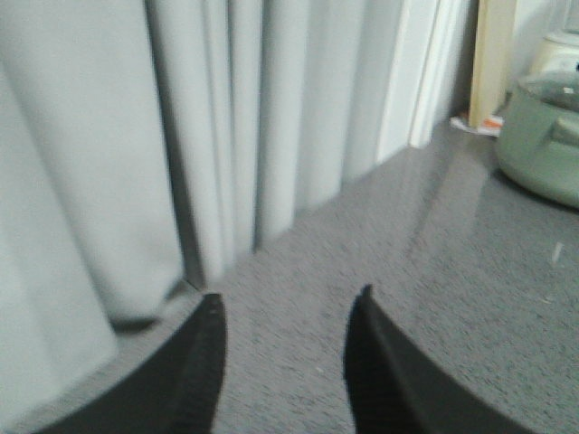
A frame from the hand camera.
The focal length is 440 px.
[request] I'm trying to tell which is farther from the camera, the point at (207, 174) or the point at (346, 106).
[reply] The point at (346, 106).
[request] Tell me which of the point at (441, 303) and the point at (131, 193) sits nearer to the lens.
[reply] The point at (131, 193).
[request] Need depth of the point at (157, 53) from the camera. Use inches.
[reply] 13.3 inches.
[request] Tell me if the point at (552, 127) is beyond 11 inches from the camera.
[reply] Yes.
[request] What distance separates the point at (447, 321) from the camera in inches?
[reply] 15.6 inches.
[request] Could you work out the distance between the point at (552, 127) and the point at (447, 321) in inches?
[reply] 13.0 inches.
